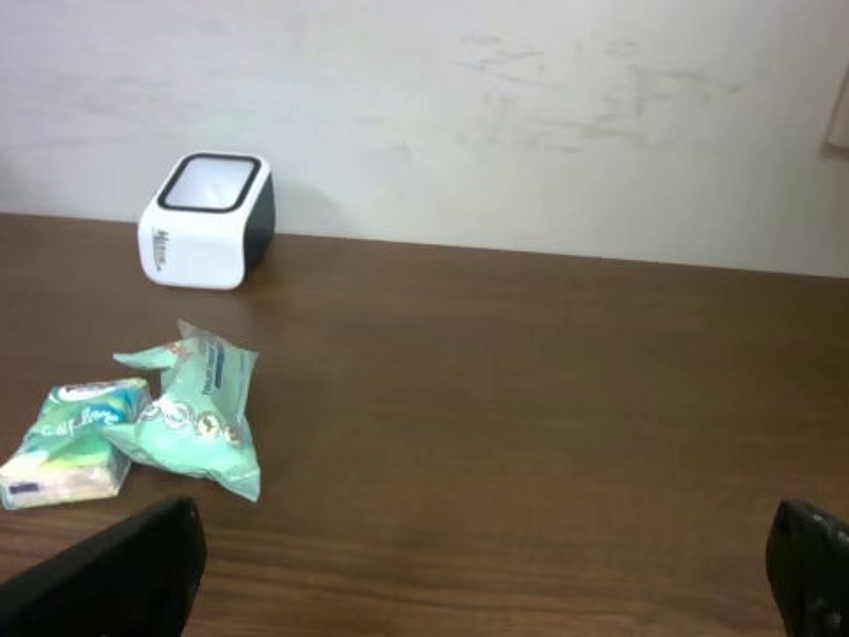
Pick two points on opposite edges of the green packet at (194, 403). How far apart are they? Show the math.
Physical span ≈ 8.2 cm
Edge pixels: (171, 471), (217, 337)
Span in pixels = sqrt((217 - 171)^2 + (471 - 337)^2) = 142 px
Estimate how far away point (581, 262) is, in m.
0.62
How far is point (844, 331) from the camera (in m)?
0.53
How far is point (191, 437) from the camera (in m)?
0.30
